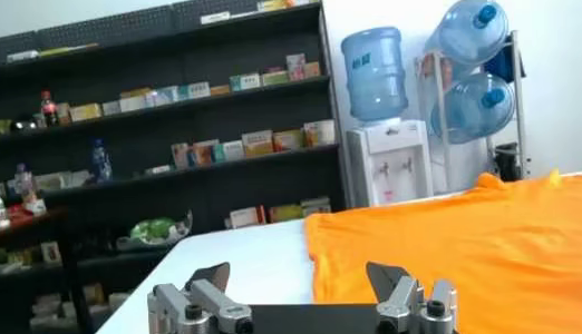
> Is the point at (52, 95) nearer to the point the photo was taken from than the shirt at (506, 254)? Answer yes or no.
No.
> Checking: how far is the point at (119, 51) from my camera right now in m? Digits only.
1.75
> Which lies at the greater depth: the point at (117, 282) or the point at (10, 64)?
point at (117, 282)
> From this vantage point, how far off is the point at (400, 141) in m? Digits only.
1.60
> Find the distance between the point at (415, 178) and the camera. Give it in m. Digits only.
1.66
